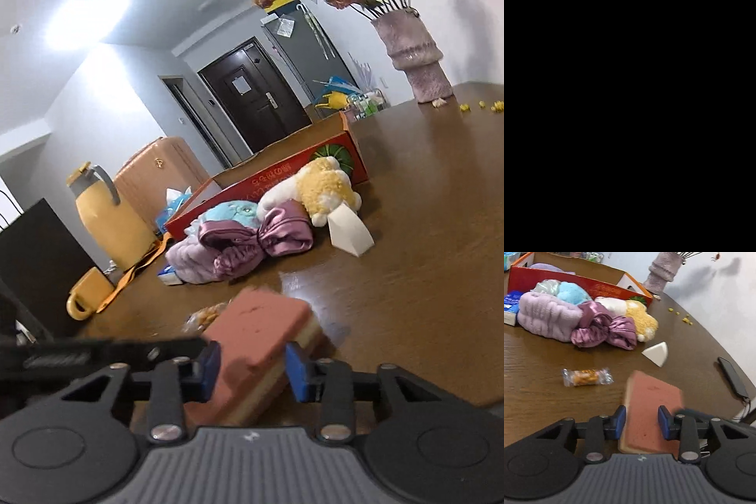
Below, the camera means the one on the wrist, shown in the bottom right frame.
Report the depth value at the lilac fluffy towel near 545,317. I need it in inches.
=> The camera is 7.2 inches from the lilac fluffy towel near 545,317.
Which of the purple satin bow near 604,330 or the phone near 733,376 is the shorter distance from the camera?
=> Should be the purple satin bow.
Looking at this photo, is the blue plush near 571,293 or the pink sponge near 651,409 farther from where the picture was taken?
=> The blue plush, by depth.
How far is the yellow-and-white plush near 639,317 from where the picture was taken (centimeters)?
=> Depth: 30.3 centimeters.
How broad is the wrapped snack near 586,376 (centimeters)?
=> 1.8 centimeters
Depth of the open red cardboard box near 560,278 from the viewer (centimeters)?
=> Close to 23.9 centimeters.
